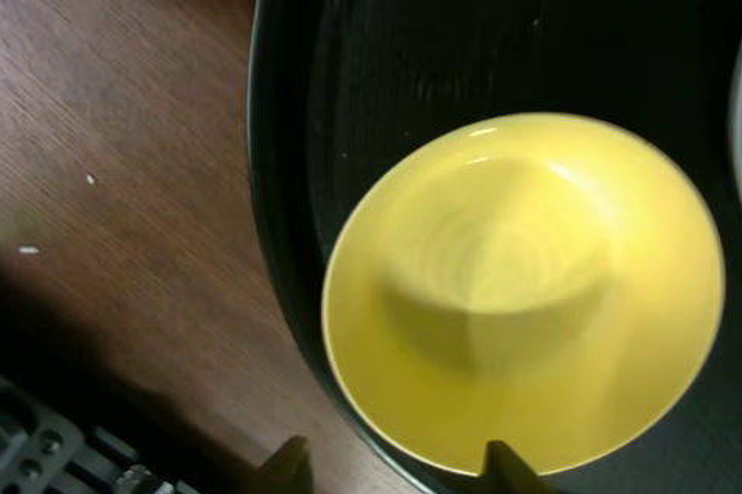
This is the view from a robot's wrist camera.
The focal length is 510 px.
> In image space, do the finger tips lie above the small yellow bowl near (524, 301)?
No.
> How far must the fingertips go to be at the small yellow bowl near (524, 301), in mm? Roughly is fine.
118 millimetres in a straight line.
